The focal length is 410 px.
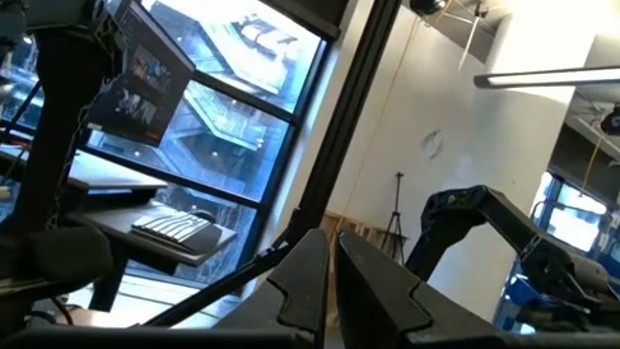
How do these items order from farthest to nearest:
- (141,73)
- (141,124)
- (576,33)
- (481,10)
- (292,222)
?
(481,10), (576,33), (141,124), (141,73), (292,222)

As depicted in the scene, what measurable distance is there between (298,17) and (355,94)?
2965 millimetres

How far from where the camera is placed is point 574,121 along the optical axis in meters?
5.049

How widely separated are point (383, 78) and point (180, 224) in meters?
2.557

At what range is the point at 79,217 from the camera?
992 mm

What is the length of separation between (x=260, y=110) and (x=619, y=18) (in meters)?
2.751

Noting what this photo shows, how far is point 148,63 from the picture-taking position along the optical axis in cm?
126.2

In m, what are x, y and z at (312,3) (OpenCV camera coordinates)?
(0.017, -1.426, 3.429)

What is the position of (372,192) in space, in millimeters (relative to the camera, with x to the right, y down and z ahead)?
(521, 155, 3515)

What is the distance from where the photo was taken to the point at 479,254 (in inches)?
130.75

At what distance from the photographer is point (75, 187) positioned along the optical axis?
1.053 meters

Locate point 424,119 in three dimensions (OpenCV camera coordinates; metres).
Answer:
(0.965, -0.470, 3.541)

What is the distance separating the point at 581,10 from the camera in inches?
120.74

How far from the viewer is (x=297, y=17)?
3397 millimetres

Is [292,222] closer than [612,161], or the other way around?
[292,222]

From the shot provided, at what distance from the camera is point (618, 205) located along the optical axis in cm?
527.0

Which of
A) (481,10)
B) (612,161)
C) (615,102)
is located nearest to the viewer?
(481,10)

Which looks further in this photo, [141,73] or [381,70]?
[381,70]

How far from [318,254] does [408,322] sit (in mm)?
30

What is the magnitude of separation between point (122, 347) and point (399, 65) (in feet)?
11.746

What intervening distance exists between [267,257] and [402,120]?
3.019m

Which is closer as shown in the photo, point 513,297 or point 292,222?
point 292,222

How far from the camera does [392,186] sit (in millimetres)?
3560
